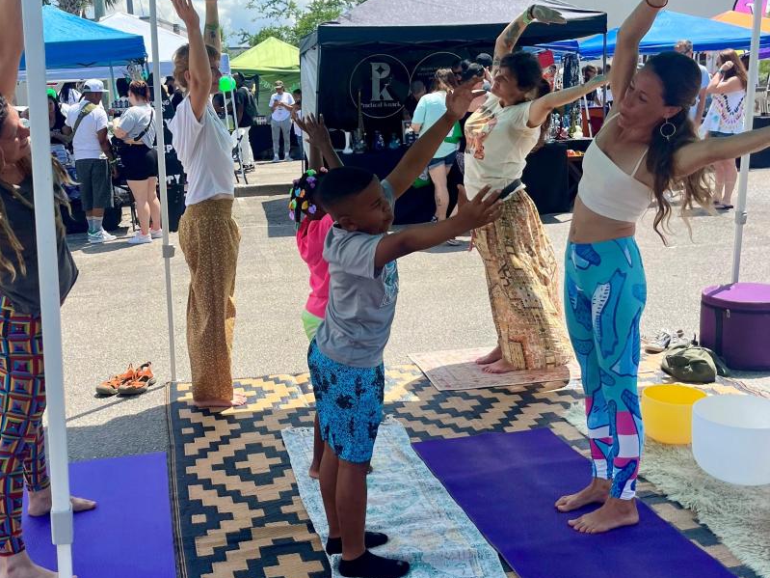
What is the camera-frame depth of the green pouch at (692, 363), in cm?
488.7
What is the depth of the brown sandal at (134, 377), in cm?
533.2
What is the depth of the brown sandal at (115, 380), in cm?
535.2
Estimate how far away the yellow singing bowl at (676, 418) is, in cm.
410.5
